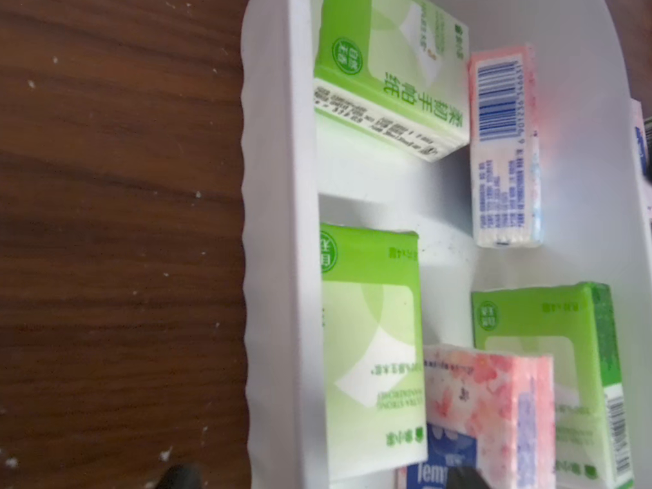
1. Tell me the gap between the fingertips and the pink packet near (489, 392).
around 69 mm
2. Is the green packet near (541, 319) on the left or right of the gripper as seen in the photo?
right
3. How far must you still advance to be level with the green-and-white pocket tissue packet near (391, 46)?
around 112 mm
4. Need to know: does aligning with the green-and-white pocket tissue packet near (391, 46) require a leftward move of the jaws?
nope
5. What advance is still needed to bring the fingertips level with the green packet near (541, 319)?
around 82 mm
6. In the image seen by the wrist camera, must the arm shift upward or downward to aim at the green-and-white pocket tissue packet near (391, 46)?
up
